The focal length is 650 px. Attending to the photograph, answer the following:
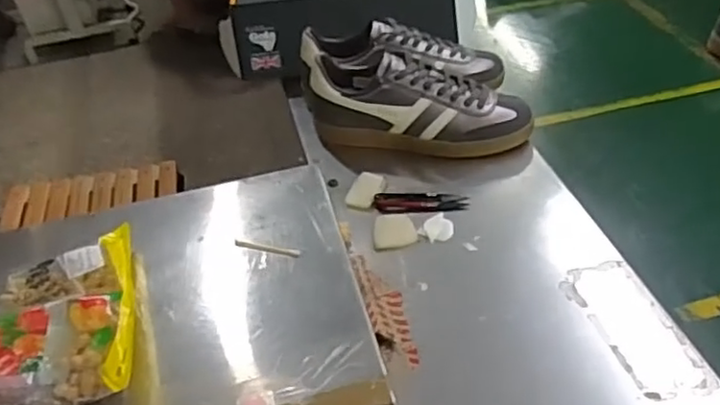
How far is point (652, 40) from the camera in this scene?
104.5 cm

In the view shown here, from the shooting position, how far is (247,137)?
7.030 ft

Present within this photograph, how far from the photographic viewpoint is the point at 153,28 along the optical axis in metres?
2.712

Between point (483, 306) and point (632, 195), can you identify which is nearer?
point (483, 306)

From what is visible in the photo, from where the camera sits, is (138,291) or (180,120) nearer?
(138,291)

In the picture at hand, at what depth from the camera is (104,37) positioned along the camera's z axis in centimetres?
262.4

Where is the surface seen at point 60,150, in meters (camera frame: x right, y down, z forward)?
(-0.918, -0.162, 2.099)

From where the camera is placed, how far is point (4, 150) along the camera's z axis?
2105 mm

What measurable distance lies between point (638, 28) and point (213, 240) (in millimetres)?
818

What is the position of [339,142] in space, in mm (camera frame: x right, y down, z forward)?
(-24, -73, 795)

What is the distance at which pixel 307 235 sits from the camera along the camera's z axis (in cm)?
65.3

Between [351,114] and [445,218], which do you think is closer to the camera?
[445,218]

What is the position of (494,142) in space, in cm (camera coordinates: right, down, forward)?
(16.3, -7.2, 76.7)

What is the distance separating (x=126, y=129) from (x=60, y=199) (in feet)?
3.633

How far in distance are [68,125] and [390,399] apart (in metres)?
2.003

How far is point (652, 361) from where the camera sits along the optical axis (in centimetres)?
52.9

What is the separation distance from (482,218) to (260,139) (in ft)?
5.056

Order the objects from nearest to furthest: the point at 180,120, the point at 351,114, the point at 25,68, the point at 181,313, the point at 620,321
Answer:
the point at 620,321 → the point at 181,313 → the point at 351,114 → the point at 180,120 → the point at 25,68

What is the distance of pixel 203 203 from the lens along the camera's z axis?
0.686 metres

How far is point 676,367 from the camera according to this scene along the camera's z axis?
52.1cm

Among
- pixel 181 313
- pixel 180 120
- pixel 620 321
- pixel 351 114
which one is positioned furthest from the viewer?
pixel 180 120

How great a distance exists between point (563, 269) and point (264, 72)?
0.513m

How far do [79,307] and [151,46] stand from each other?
2241 mm
